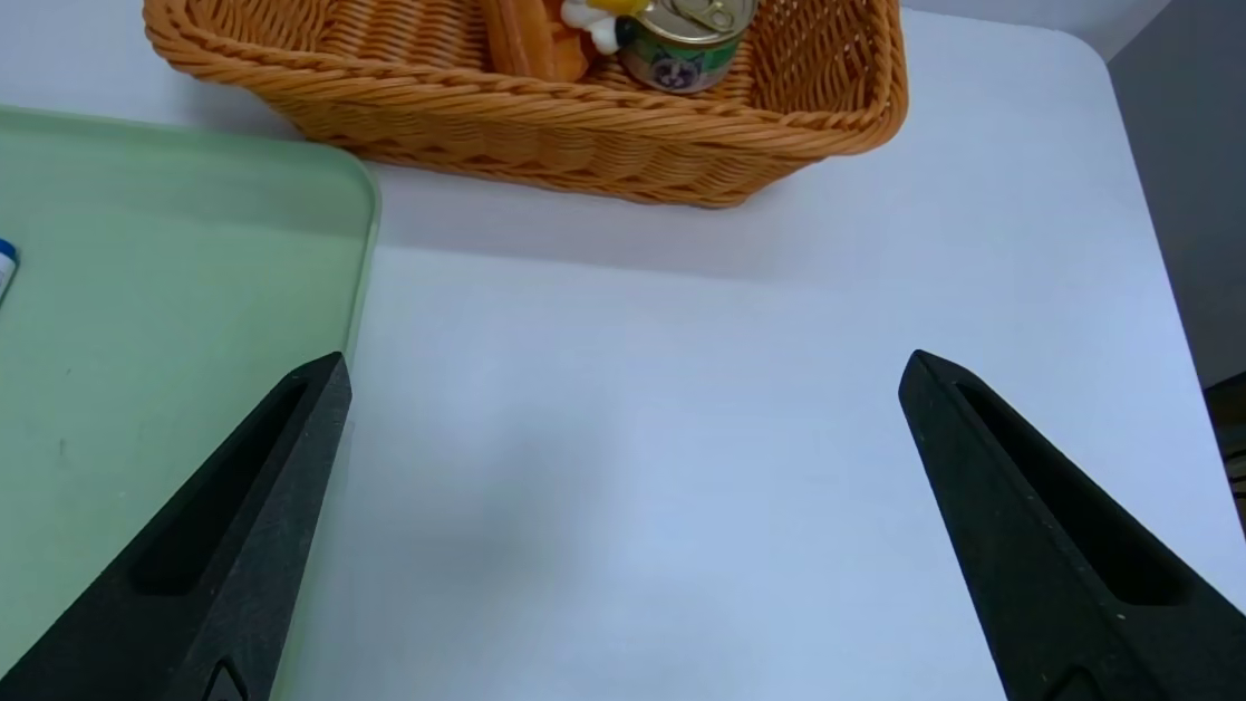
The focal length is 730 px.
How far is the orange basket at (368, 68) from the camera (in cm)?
29.5
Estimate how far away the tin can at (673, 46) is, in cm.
34.9
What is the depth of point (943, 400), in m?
0.104
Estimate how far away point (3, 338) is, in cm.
30.0
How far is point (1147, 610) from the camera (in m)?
0.071
